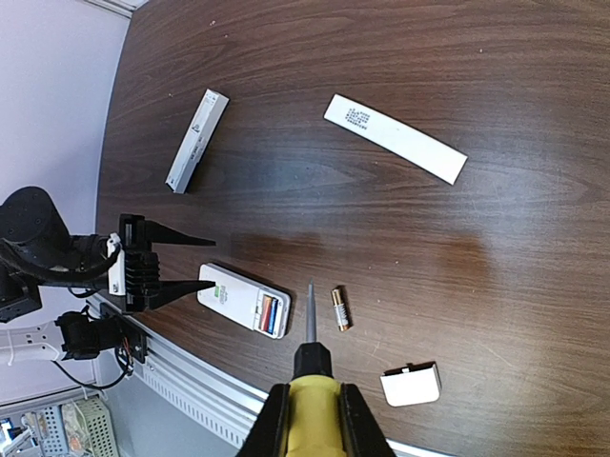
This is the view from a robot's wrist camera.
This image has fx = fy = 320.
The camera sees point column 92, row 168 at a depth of 64.3 cm.
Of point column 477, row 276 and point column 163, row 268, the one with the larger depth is point column 163, row 268.
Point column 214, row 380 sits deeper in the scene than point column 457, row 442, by 16.9 cm.
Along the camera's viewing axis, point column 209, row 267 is 39.9 cm out.
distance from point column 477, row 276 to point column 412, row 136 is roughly 14.0 cm
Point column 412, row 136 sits 28.2 cm from the camera.
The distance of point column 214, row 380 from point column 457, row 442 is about 33.3 cm.
